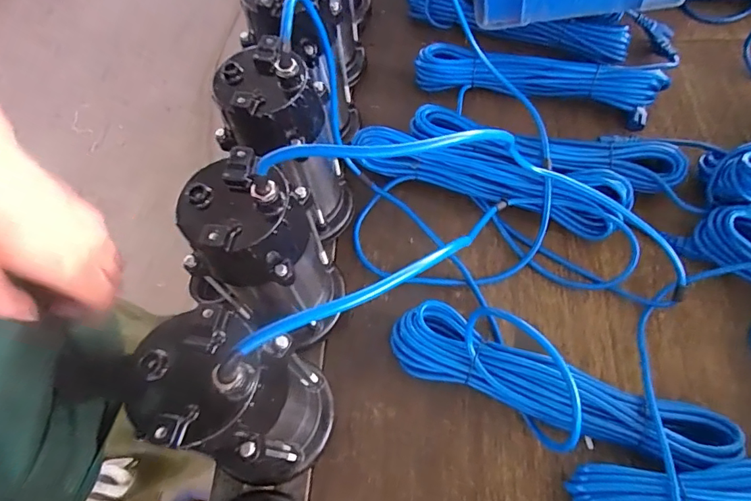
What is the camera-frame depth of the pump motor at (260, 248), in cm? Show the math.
Opposite edges: (217, 160), (279, 319)
Real span parallel to the image plane ≈ 16.1 cm
Apparent span = sqrt((279 - 217)^2 + (319 - 160)^2) = 171 px
Focal length ≈ 460 px
Depth = focal length * real span / apparent span = 460 * 16.1 / 171 = 43.3 cm
